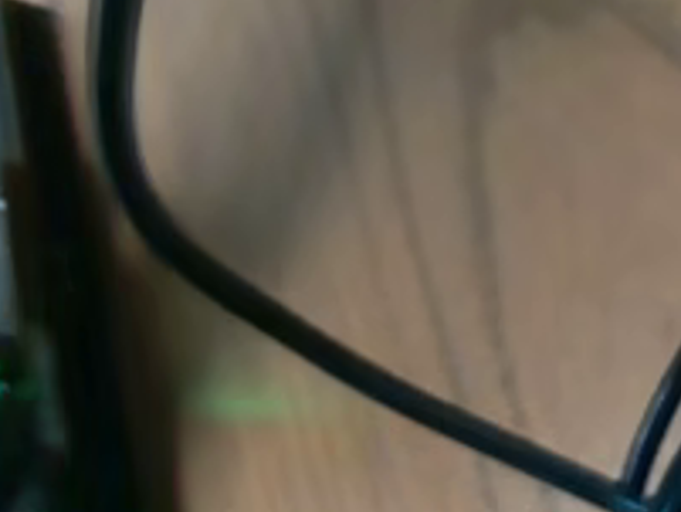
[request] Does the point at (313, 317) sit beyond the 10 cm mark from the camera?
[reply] Yes
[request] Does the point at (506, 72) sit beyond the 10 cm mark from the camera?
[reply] Yes
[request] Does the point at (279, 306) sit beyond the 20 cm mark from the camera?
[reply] Yes
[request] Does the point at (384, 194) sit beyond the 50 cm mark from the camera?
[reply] No
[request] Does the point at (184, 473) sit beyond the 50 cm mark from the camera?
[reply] No
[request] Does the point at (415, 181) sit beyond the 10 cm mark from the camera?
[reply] Yes
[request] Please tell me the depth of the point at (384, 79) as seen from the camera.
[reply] Around 26.1 cm
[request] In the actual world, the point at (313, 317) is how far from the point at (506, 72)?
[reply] Around 7.7 cm
